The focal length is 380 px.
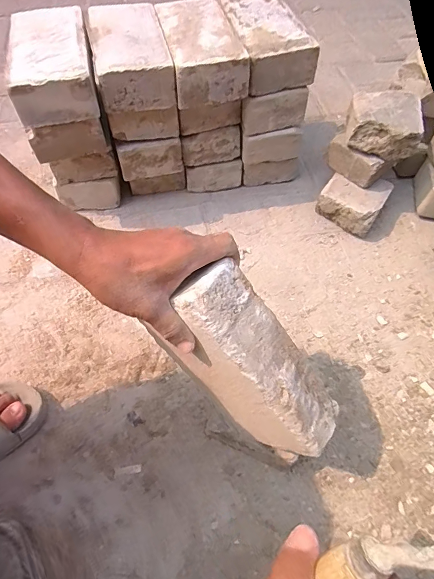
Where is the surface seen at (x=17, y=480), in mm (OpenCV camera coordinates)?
(-248, 238, 471)

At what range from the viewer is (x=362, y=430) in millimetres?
513

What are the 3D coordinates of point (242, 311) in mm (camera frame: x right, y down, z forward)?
(21, 19, 321)

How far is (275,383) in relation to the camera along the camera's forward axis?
13.22 inches

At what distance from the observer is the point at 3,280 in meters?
0.62

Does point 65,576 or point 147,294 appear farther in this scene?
point 65,576

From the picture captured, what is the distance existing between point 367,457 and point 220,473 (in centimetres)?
19.3

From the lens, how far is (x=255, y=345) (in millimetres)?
325

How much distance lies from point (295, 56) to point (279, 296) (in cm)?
35.6

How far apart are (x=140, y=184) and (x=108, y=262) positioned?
1.461ft

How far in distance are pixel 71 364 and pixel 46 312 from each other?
10.4 centimetres

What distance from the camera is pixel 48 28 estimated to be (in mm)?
524

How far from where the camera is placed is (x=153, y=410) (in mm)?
522

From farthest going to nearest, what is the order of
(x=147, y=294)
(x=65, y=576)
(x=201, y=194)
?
(x=201, y=194) → (x=65, y=576) → (x=147, y=294)

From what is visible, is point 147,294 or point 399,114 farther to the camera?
point 399,114

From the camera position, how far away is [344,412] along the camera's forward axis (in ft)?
1.72

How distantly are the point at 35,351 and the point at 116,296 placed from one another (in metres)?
0.35

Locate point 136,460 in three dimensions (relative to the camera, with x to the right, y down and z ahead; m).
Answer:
(-0.104, 0.220, 0.488)

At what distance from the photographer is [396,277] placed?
644 millimetres

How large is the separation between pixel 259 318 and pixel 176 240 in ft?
0.33

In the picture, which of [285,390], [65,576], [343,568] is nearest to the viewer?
[343,568]

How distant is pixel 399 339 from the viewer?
57.8 cm

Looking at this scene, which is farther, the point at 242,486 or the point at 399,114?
the point at 399,114
